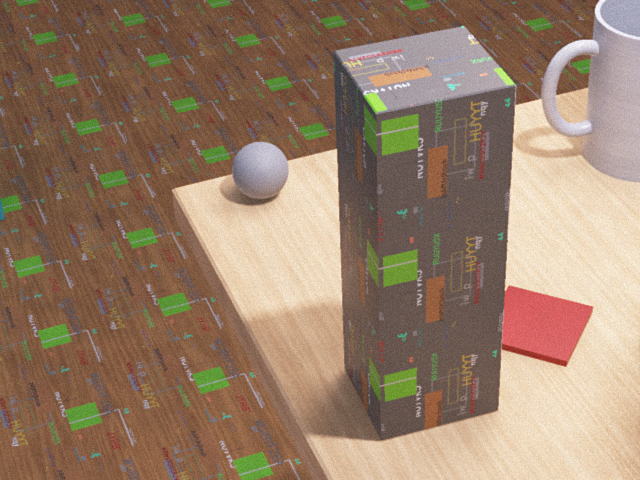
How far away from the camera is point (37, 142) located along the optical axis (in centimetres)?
244.5

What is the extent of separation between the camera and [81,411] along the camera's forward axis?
1.893 meters

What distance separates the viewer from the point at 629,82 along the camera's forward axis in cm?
93.7

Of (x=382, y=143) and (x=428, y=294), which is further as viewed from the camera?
(x=428, y=294)

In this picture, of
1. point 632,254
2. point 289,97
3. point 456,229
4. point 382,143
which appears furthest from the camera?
point 289,97

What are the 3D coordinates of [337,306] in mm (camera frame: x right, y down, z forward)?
(11, 42, 883)

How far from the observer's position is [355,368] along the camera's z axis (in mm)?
807

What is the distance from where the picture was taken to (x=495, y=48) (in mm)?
2653

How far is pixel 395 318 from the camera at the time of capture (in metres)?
0.735

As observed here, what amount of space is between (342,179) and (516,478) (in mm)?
189

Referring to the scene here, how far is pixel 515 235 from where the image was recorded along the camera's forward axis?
93.6 centimetres

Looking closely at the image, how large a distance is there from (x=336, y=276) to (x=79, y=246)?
52.98 inches

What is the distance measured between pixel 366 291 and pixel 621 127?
0.301m

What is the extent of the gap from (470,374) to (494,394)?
0.083ft

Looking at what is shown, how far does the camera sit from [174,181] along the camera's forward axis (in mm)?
2331

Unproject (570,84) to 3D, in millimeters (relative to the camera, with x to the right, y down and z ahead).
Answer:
(456, -283, 2537)

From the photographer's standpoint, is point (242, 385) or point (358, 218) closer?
point (358, 218)
